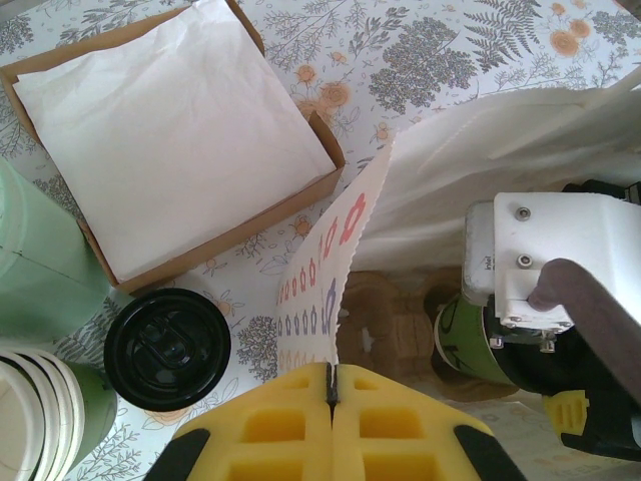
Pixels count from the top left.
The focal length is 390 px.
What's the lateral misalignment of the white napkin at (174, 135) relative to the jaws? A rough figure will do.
0.13m left
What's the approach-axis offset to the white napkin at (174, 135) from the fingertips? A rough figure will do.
about 0.27m
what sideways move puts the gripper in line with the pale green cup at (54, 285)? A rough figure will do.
0.17m left
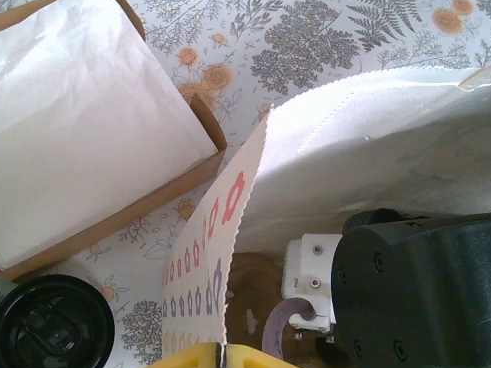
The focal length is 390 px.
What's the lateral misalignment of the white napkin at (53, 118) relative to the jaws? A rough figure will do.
0.14m left
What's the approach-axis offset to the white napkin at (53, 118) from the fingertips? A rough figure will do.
about 0.27m
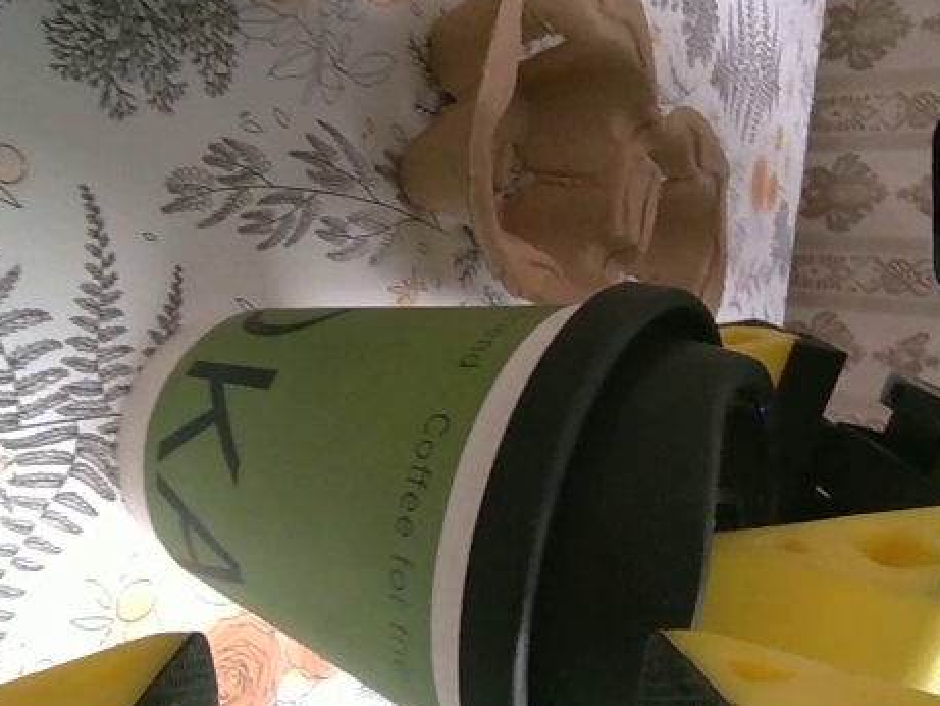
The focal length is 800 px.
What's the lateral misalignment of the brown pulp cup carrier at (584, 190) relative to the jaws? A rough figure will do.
0.06m right
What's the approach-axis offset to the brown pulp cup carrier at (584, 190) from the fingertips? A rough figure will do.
about 0.21m
